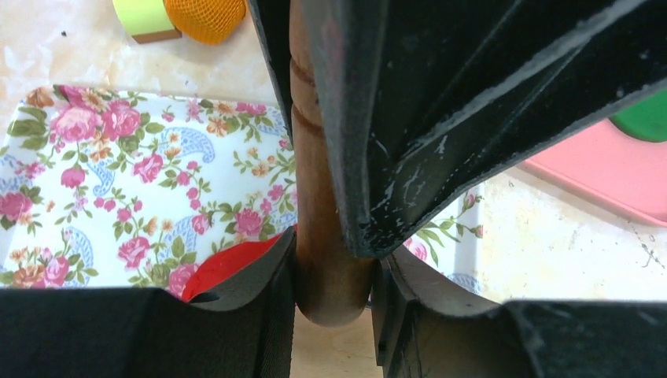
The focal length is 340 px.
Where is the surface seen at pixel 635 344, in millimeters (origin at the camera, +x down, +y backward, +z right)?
(14, -31, 27)

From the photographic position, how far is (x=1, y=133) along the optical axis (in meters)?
0.230

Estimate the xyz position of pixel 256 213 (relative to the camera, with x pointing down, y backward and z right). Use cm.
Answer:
(1.5, -21.2, -5.2)

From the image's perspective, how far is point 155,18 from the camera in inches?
8.85

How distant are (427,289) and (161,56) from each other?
247 millimetres

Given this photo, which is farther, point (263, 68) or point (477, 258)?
point (263, 68)

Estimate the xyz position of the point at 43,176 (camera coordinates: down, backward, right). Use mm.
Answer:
(-8, -221, -195)

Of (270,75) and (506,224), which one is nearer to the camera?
(270,75)

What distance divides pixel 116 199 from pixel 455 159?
22.4cm

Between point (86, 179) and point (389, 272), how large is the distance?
0.221m

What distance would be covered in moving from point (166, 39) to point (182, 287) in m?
0.173

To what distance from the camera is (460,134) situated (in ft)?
0.199

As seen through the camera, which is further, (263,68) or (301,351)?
(263,68)

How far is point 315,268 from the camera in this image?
0.109 m

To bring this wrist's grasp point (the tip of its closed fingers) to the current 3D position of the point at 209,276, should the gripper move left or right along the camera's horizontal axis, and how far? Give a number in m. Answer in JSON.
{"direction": "left", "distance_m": 0.076}

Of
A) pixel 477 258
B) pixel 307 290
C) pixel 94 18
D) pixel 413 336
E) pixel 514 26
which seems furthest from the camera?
pixel 94 18

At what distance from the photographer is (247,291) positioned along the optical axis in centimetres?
7.7

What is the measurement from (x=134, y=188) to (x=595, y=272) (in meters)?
0.291

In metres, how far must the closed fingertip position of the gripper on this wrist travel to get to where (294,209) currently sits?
0.069

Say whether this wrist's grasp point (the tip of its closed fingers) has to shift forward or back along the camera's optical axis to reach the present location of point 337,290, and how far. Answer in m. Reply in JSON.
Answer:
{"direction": "back", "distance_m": 0.037}

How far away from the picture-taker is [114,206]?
8.47 inches

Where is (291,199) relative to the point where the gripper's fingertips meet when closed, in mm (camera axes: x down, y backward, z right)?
(-13, -64, -30)

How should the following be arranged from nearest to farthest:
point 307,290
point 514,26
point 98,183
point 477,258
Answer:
1. point 514,26
2. point 307,290
3. point 477,258
4. point 98,183

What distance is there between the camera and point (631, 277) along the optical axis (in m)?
0.202

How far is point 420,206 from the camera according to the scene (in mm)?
74

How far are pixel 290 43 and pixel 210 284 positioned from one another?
0.547 ft

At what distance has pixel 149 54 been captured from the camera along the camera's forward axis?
0.240 meters
